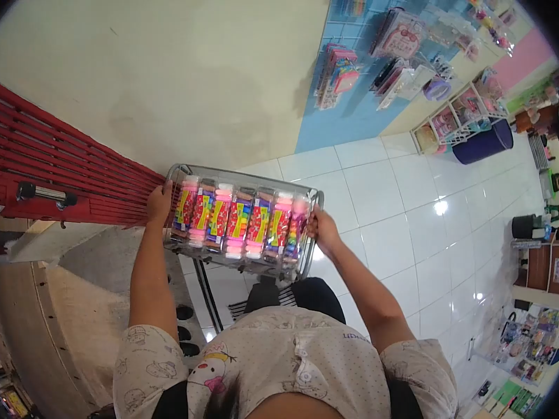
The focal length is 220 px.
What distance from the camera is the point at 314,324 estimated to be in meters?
0.285

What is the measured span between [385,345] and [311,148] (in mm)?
1230

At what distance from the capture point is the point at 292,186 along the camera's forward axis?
61.2 centimetres

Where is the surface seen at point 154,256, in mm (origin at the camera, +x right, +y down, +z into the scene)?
(-250, 94, 370)

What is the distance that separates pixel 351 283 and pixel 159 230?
0.448 meters

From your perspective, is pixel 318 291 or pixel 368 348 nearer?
pixel 368 348

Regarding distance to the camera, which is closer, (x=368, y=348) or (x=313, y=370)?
(x=313, y=370)

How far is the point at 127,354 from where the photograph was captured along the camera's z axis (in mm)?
162

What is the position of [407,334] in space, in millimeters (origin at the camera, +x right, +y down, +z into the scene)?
(244, 229, 298)

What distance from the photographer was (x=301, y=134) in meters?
1.082

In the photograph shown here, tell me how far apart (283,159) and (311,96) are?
0.650 m

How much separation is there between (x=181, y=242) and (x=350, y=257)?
1.550ft

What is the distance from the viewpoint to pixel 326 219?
0.517m

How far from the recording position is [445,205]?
1.435 metres

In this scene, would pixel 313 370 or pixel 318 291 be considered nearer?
pixel 313 370

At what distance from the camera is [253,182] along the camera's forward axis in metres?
0.615

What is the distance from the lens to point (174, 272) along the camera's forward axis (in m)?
1.278

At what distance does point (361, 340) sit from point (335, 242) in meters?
0.264

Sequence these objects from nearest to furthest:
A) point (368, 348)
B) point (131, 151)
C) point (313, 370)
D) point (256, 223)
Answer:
point (313, 370)
point (368, 348)
point (256, 223)
point (131, 151)

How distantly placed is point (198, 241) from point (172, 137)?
452mm

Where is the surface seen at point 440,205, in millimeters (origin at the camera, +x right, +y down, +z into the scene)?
(1336, -46, 1414)

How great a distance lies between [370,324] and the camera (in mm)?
356

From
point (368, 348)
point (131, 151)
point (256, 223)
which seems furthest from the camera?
point (131, 151)
